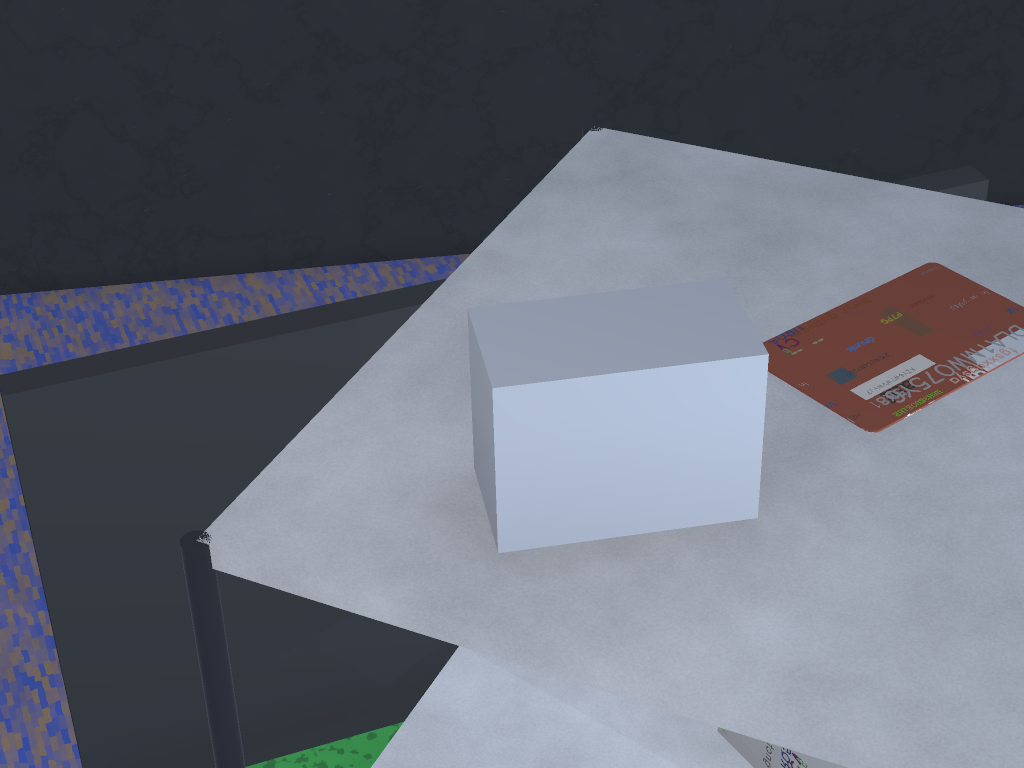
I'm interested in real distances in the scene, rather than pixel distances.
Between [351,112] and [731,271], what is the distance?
256.1 cm

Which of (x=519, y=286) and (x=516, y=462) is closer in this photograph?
(x=516, y=462)

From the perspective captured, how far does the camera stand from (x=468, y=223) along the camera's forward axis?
3255 mm

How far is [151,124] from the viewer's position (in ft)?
10.06

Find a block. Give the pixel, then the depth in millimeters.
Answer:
(616, 413), 467 millimeters

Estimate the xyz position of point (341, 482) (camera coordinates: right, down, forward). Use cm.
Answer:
(-4.7, 2.7, 51.2)

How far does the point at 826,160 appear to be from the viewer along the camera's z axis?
10.766ft

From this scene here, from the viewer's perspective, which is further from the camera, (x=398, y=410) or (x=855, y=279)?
(x=855, y=279)

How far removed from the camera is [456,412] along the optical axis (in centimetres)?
53.9

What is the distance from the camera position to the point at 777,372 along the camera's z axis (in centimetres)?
55.1

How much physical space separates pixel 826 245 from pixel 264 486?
0.705ft

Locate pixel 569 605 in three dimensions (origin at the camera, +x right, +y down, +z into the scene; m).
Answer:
(0.015, 0.056, 0.468)

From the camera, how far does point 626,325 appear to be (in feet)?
1.57

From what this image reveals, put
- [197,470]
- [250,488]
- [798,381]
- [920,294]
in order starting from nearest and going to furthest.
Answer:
[250,488] → [798,381] → [920,294] → [197,470]

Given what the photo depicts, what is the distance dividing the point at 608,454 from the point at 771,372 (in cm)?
9.7

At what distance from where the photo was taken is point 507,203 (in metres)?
3.24

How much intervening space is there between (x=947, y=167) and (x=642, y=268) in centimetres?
284.2

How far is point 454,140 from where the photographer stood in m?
3.16
